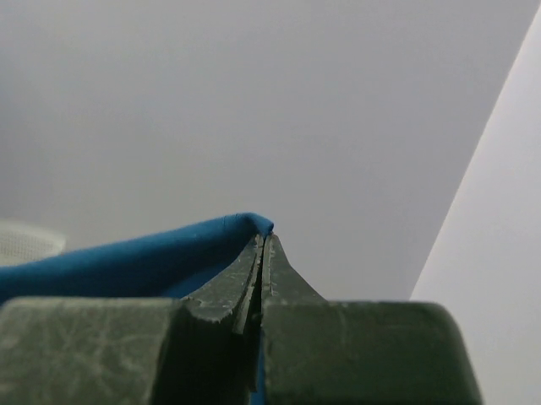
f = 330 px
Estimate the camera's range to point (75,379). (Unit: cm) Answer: ~2.9 cm.
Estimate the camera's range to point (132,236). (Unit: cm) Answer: ~89.6 cm.
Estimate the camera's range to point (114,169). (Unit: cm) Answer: ~81.2 cm.
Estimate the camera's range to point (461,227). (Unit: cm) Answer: ~63.2 cm.
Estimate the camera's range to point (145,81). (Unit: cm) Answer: ~70.1 cm.
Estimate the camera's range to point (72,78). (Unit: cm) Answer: ~72.6 cm.
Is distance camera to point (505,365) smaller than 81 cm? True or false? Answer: True.
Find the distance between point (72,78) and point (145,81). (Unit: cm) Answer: ~17.6 cm.
